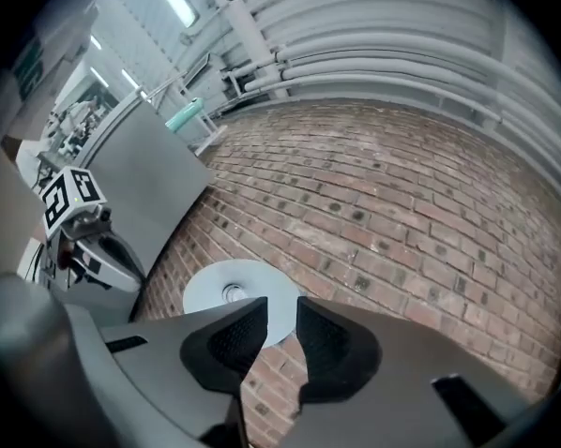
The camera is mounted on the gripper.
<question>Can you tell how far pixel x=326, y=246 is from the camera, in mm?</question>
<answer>393 mm</answer>
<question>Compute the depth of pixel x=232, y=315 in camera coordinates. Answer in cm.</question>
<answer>7.1 cm</answer>
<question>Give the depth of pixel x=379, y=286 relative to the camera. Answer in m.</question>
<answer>0.293 m</answer>
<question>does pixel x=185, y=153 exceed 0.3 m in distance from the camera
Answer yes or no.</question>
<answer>yes</answer>
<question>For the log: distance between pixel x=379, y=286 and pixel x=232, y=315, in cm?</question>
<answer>36.9 cm</answer>
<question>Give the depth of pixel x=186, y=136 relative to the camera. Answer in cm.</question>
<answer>124.0 cm</answer>
